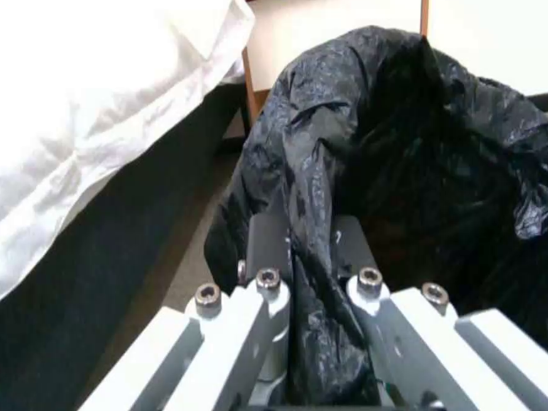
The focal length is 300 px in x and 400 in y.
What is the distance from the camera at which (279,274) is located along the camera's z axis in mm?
97

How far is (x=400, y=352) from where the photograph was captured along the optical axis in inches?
3.29

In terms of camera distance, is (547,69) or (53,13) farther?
(547,69)

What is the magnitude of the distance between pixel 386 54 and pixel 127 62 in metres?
0.27

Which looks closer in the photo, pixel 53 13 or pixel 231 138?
pixel 53 13

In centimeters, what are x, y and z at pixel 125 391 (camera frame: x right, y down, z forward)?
(-3.3, 3.1, 6.6)

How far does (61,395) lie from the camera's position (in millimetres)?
311

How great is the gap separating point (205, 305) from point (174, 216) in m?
0.48

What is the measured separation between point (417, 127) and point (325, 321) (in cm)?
12.0

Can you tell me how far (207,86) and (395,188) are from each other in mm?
408

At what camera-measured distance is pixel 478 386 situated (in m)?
0.06

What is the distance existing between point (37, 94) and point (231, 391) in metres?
0.26

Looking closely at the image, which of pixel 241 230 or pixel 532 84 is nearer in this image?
pixel 241 230

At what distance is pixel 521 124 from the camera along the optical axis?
0.556 ft

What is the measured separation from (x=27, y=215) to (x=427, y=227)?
0.978 ft

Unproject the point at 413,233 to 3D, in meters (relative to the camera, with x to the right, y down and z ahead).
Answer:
(0.091, 0.014, 0.197)

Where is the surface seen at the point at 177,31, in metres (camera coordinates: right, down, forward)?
(-0.121, -0.164, 0.376)

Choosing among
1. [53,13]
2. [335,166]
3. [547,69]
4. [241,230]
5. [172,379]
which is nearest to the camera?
[172,379]

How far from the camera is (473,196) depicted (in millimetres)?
184

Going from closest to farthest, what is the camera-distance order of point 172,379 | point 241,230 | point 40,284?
1. point 172,379
2. point 241,230
3. point 40,284

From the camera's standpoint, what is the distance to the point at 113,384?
68mm

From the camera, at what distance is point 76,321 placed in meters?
0.33

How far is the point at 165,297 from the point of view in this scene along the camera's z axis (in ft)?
2.33
